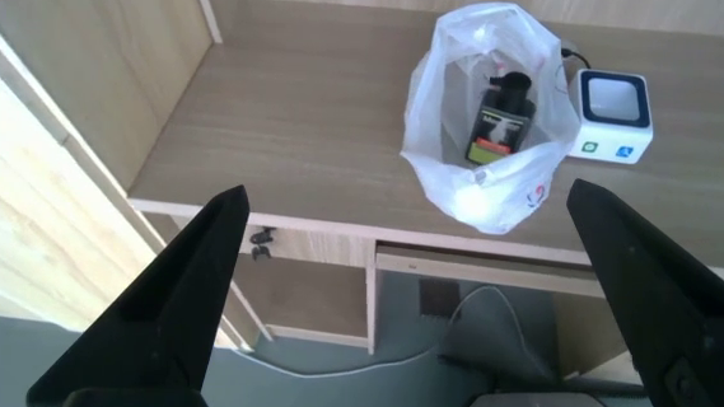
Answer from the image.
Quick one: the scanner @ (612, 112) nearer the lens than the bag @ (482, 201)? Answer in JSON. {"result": false}
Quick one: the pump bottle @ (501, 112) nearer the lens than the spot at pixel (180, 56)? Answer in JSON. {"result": true}
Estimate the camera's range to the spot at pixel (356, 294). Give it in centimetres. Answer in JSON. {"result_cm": 110.4}
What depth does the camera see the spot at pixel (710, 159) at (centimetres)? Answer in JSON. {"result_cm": 57.9}
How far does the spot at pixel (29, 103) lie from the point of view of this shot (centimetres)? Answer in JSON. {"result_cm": 40.5}
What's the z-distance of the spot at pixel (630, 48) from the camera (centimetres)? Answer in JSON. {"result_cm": 71.7}
